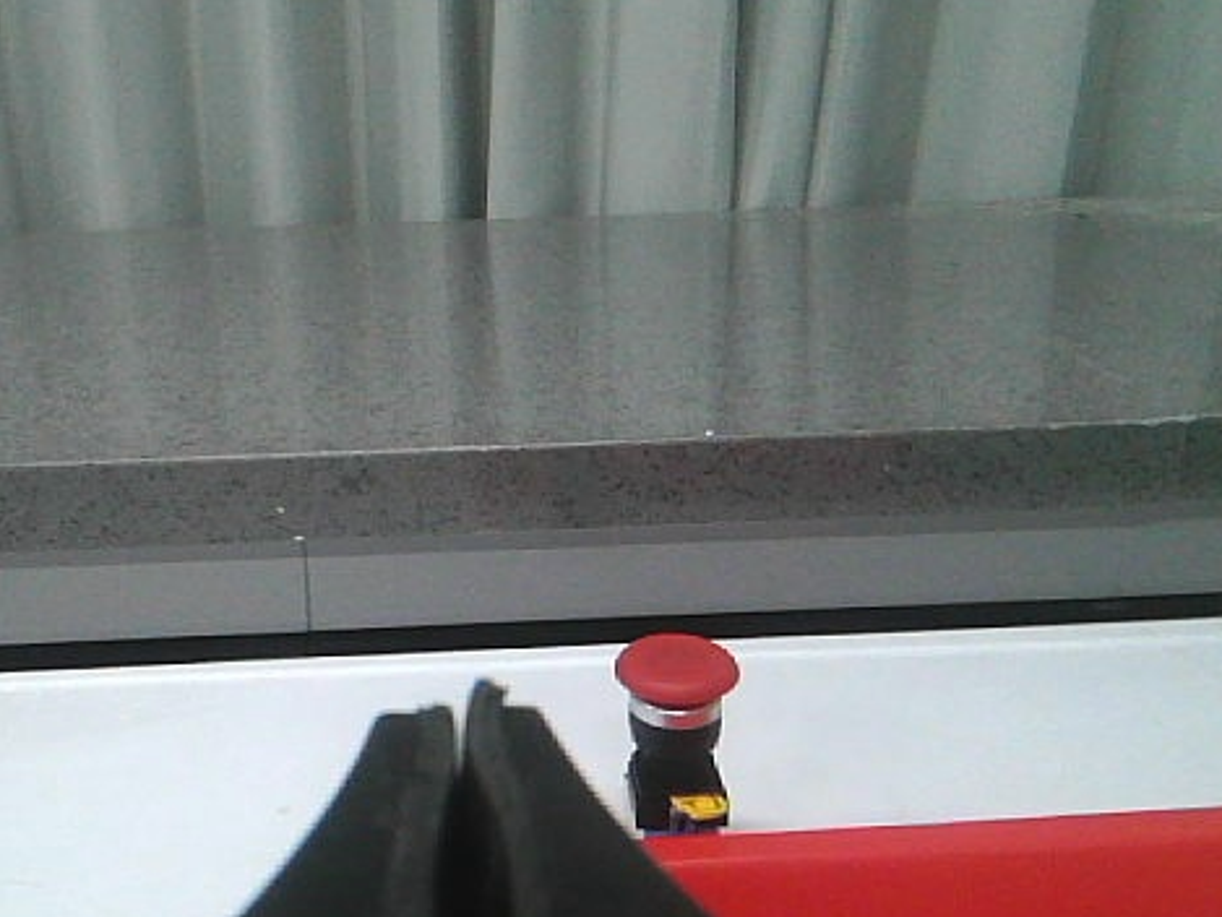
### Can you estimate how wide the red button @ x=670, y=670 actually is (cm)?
Maybe 3.8 centimetres.

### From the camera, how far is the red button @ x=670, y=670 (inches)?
Around 15.7 inches.

